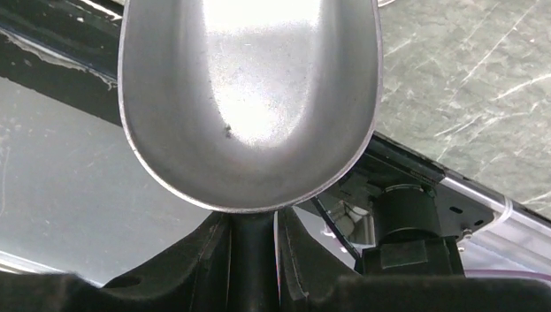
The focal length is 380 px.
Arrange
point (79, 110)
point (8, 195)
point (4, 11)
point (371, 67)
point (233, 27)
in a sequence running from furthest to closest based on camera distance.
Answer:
point (8, 195), point (79, 110), point (4, 11), point (233, 27), point (371, 67)

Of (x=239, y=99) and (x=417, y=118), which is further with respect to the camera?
(x=417, y=118)

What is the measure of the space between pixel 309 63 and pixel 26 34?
30.0cm

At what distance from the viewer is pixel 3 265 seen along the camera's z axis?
2.114 ft

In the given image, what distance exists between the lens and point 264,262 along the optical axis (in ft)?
0.378

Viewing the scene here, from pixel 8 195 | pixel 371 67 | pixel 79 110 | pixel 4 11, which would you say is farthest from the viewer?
pixel 8 195

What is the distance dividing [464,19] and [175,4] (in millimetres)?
230

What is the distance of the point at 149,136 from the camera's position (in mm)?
125

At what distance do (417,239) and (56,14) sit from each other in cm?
35.3

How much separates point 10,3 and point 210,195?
30.4cm

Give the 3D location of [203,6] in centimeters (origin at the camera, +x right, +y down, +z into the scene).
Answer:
(-2.7, -5.6, 14.3)

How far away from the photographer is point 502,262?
477mm

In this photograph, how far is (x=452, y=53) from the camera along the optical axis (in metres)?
0.300

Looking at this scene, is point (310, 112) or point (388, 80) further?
point (388, 80)

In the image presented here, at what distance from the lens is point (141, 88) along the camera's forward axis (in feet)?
0.416

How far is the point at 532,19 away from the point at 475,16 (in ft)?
0.132

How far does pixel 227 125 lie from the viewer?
0.485 feet

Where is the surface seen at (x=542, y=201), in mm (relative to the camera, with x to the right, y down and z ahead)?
(280, 48, 402)

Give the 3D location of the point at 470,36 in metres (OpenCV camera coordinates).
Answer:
(0.146, -0.090, 0.290)

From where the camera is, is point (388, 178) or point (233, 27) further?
point (388, 178)

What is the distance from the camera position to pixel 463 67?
308 mm

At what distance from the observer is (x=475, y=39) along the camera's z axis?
0.291m

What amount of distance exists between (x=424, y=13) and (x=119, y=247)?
0.493 metres
